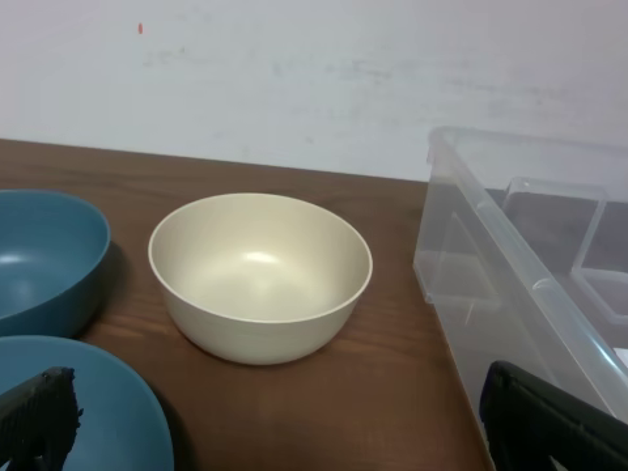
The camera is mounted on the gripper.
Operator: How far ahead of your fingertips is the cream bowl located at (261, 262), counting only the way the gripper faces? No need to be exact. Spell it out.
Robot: Twenty-seven centimetres
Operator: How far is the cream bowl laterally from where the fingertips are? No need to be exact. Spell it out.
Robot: One centimetre left
